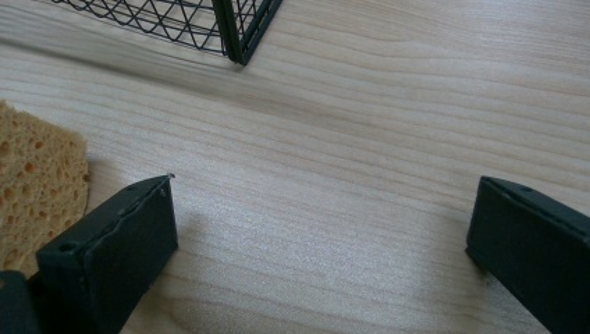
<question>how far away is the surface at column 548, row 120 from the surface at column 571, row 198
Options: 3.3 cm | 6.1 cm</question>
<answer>3.3 cm</answer>
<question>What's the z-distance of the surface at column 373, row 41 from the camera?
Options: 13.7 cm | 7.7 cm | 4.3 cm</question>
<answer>13.7 cm</answer>
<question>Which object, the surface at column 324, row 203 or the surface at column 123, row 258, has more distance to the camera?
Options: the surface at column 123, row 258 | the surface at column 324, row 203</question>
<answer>the surface at column 324, row 203</answer>
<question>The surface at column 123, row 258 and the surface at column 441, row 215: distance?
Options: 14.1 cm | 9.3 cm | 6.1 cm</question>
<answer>9.3 cm</answer>
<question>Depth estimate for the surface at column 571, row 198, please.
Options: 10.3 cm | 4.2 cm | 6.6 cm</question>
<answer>10.3 cm</answer>
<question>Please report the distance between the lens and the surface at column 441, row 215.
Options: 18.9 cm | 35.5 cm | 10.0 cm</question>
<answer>10.0 cm</answer>
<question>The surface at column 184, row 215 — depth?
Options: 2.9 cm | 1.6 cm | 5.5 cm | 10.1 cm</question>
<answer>10.1 cm</answer>
